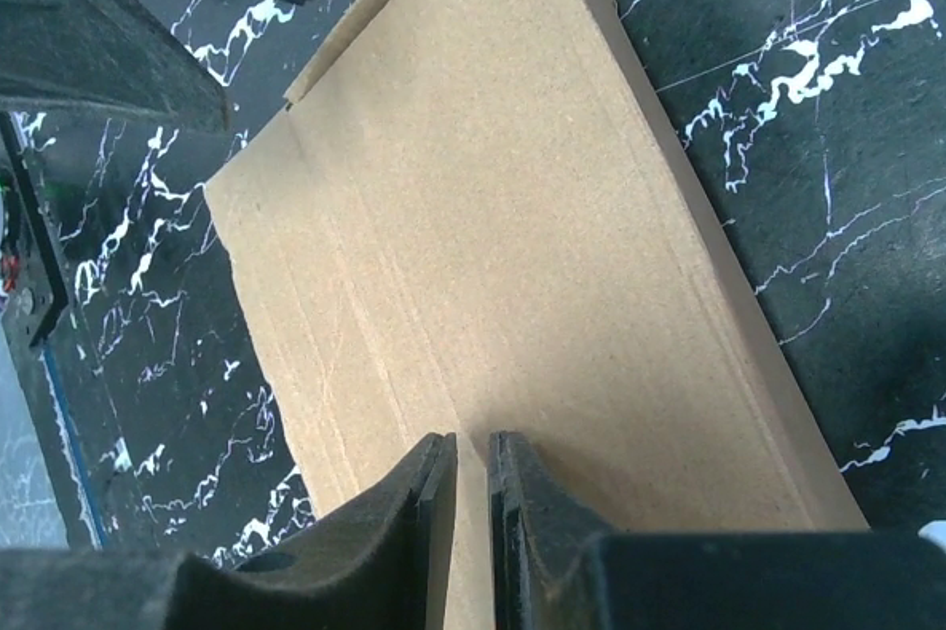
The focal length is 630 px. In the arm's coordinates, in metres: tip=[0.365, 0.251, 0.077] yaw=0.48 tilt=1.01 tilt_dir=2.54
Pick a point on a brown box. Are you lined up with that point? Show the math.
Brown box: at (473, 235)
Spot straight below the gripper: (490, 439)
Offset right in the image ≈ -0.004 m
Offset up in the image ≈ 0.051 m
Image right, in the arm's axes = (cos(yaw), sin(yaw)) = (cos(0.48), sin(0.48)) = (0.887, 0.462)
Image up, in the arm's axes = (-sin(yaw), cos(yaw)) = (-0.462, 0.887)
Move = offset right × image right + offset up × image up = -0.004 × (0.887, 0.462) + 0.051 × (-0.462, 0.887) = (-0.027, 0.043) m
Target = tip + move = (0.365, 0.251) + (-0.027, 0.043) = (0.338, 0.294) m
Distance to move = √((-0.027)² + 0.043²) = 0.051 m
Lined up (within 0.02 m)? 0.051 ≥ 0.02, so no
